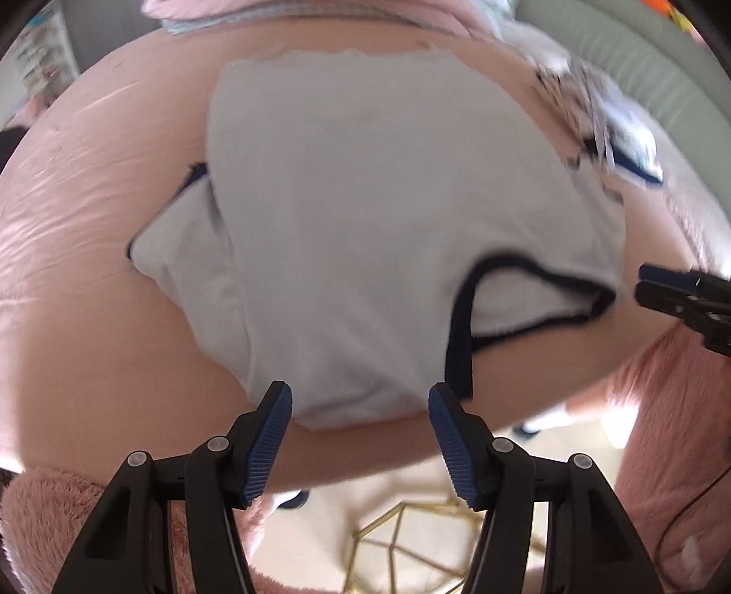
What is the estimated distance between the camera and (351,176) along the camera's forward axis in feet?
0.61

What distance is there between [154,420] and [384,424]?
0.424ft

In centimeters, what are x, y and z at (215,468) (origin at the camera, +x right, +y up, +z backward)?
(-3.9, -4.4, -5.8)

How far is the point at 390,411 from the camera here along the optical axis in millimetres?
138

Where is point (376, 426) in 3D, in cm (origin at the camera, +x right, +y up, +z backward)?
(0.6, -6.6, -13.9)

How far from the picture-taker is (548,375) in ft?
0.52

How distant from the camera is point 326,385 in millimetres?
133

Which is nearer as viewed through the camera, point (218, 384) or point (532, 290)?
point (218, 384)

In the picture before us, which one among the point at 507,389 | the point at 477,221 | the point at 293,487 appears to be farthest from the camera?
the point at 477,221

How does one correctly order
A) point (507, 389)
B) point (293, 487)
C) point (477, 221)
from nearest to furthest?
point (293, 487), point (507, 389), point (477, 221)

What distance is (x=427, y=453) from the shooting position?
0.14 metres

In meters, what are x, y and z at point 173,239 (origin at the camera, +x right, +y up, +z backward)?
(-0.123, 0.038, -0.157)

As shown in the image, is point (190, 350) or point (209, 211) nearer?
point (190, 350)

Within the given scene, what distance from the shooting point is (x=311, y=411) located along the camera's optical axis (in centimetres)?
13.1

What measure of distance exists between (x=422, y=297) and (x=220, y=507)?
0.14m

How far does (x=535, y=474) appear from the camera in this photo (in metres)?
0.06

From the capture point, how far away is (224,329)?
142mm

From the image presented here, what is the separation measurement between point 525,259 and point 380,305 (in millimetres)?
107

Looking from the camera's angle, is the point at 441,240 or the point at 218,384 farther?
the point at 441,240

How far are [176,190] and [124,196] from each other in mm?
63

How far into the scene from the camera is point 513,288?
175 millimetres

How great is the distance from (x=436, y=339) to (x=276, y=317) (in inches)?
3.31
